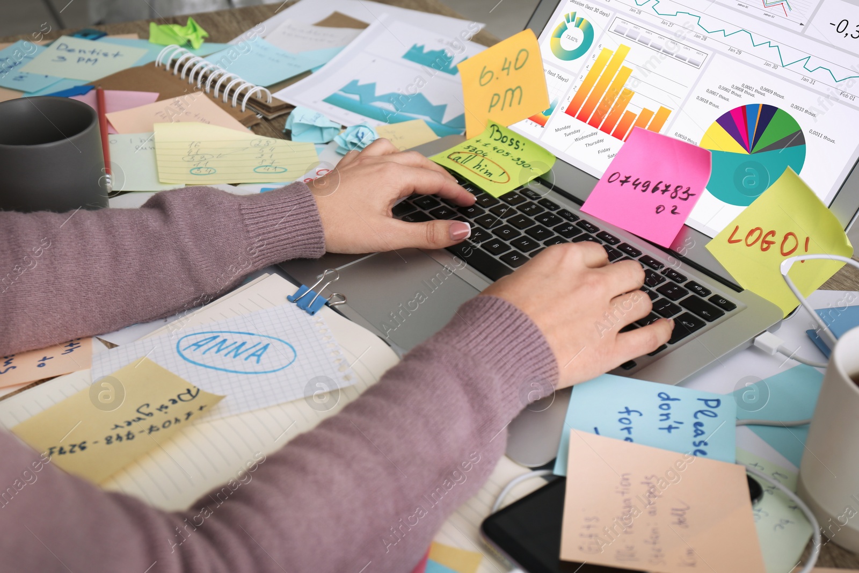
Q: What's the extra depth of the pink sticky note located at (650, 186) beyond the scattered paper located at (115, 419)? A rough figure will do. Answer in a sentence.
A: It's 0.12 meters deeper.
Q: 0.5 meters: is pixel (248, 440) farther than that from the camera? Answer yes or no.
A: No
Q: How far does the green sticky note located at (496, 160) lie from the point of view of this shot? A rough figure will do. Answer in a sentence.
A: It's roughly 0.58 meters from the lens.
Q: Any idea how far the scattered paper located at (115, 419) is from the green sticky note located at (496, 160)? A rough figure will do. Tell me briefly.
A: About 0.32 meters, straight-line.
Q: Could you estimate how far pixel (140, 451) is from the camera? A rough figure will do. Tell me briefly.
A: About 0.39 meters.
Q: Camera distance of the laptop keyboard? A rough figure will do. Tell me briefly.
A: 0.54 meters or so.
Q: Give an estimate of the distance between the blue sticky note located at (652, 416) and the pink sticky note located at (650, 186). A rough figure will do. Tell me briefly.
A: Somewhere around 0.17 meters.
